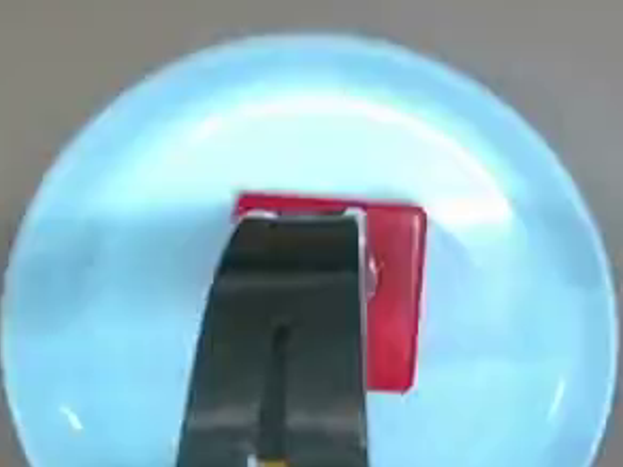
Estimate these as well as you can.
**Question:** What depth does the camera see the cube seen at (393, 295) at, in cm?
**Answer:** 21.8 centimetres

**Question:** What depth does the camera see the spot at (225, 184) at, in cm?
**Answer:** 26.2 centimetres

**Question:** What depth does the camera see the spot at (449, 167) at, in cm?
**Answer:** 26.1 centimetres

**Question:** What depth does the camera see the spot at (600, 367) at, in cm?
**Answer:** 25.1 centimetres

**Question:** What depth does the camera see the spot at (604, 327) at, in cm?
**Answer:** 25.0 centimetres

